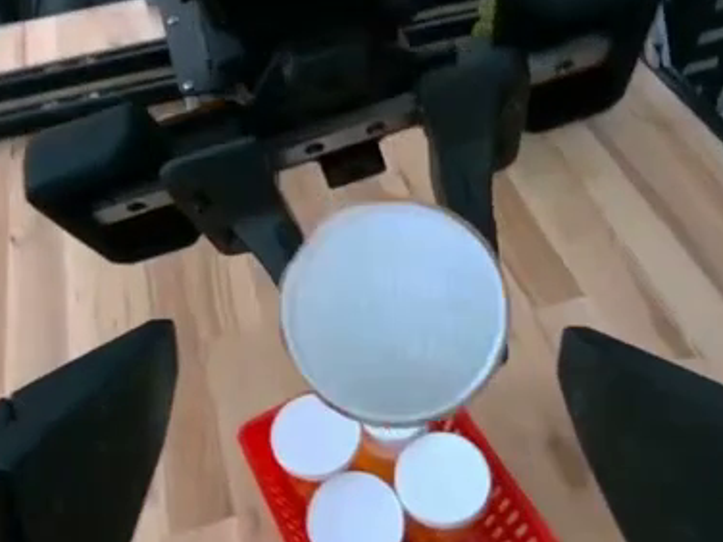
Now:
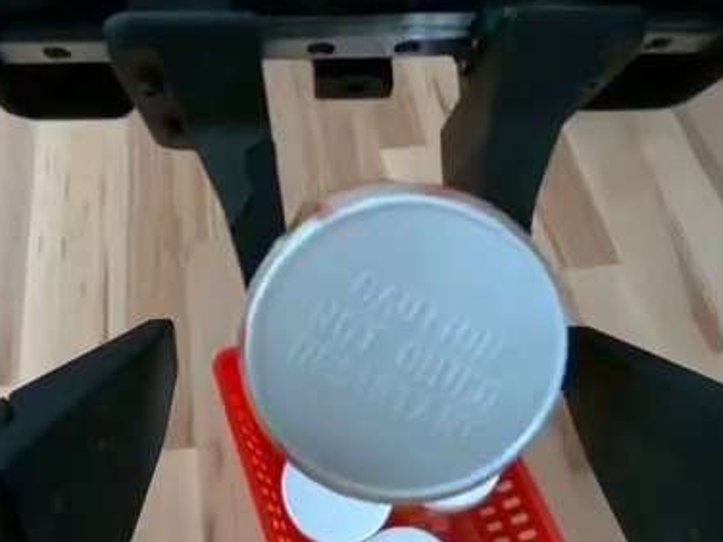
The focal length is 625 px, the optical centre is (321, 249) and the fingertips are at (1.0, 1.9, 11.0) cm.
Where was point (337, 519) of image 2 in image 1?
[359, 541]
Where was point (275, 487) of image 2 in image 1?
[303, 526]
